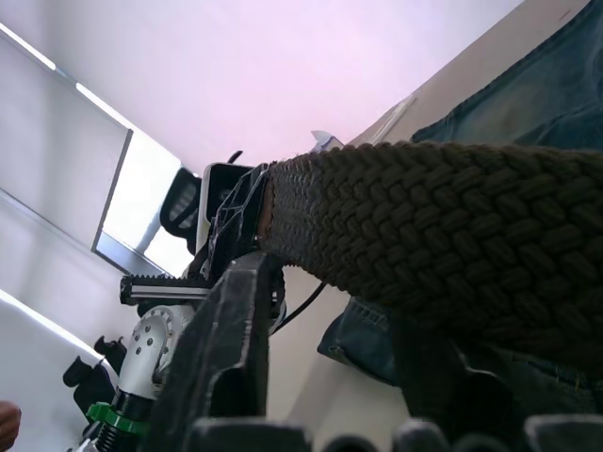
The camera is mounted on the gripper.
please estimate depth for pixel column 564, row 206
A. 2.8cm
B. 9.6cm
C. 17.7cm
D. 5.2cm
D. 5.2cm

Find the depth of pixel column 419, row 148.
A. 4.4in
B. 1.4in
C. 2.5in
C. 2.5in

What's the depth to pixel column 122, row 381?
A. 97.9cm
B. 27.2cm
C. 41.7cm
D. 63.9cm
B. 27.2cm

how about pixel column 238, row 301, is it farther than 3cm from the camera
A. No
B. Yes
B. Yes

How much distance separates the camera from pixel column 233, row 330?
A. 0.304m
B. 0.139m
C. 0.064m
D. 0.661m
C. 0.064m

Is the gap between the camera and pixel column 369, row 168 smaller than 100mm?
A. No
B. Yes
B. Yes

